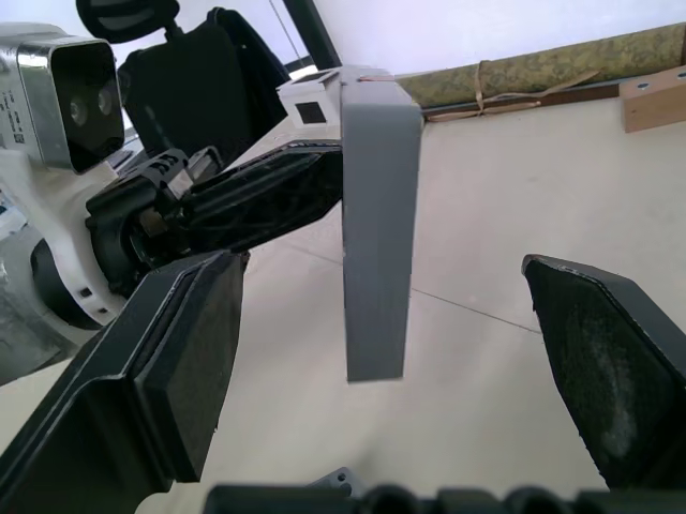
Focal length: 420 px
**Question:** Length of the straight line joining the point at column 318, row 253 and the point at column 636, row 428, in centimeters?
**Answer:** 38.5 cm

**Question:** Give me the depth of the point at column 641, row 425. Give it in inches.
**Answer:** 2.4 in

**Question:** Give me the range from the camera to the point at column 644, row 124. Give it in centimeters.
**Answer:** 34.8 cm

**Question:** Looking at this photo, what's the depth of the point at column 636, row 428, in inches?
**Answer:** 2.5 in

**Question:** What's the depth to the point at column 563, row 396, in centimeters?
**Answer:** 8.3 cm

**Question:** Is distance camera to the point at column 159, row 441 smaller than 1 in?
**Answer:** No

